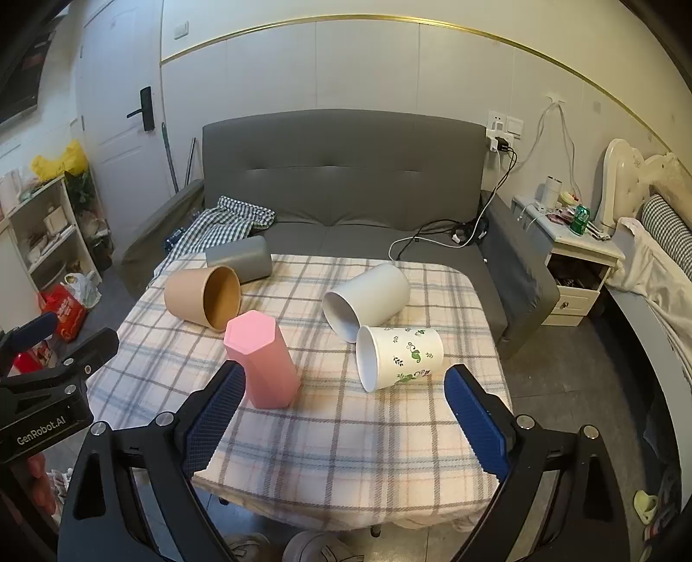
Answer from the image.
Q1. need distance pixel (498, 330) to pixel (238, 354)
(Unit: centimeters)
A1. Approx. 70.3 cm.

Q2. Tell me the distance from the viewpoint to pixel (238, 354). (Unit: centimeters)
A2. Approx. 20.9 cm.

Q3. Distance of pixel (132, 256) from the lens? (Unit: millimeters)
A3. Approx. 701 mm.

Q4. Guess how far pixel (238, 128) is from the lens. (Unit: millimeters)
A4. Approx. 867 mm.

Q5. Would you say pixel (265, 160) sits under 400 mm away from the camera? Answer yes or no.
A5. No.

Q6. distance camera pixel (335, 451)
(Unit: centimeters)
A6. Approx. 22.8 cm.

